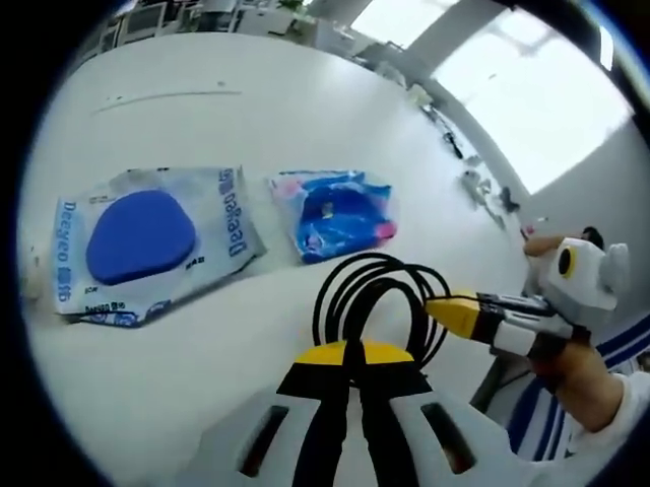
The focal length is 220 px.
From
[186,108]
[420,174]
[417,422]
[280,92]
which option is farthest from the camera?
[420,174]

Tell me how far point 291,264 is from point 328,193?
7.6cm

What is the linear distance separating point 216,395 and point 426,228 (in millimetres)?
339

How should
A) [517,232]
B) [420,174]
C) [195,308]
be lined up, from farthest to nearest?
[517,232] > [420,174] > [195,308]

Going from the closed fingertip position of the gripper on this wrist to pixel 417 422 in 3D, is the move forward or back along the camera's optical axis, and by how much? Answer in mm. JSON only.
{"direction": "back", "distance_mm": 79}

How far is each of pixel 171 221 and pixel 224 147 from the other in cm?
11.6

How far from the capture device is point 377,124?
1.395 ft

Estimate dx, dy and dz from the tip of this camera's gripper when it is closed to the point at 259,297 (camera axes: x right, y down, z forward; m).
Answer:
(-0.065, -0.014, 0.033)

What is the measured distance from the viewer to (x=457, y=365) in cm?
23.8

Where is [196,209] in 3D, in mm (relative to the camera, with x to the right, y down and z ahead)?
(-125, -34, 146)

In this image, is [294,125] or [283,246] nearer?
[283,246]

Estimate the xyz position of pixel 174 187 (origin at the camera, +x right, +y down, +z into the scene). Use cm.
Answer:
(-14.9, -5.5, 13.7)

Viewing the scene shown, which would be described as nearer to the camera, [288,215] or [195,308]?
[195,308]

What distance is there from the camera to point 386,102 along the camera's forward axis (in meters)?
0.566

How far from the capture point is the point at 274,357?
14.3 cm

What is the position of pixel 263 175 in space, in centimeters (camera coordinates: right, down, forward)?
(-8.8, -8.1, 20.9)

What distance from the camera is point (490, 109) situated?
4.576ft

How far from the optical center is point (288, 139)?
25.3 cm

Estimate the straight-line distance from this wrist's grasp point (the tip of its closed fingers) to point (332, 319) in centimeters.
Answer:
1.3

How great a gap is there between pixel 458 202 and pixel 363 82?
1.712ft

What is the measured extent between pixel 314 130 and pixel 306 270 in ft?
0.740

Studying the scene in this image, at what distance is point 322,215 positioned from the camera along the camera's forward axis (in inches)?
8.38

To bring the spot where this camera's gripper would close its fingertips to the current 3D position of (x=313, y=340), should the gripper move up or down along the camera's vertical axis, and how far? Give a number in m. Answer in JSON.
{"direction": "down", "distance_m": 0.023}

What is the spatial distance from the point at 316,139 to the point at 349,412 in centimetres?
33.4

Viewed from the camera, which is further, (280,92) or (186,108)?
(280,92)

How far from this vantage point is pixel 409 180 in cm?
37.2

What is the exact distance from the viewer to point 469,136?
1.630m
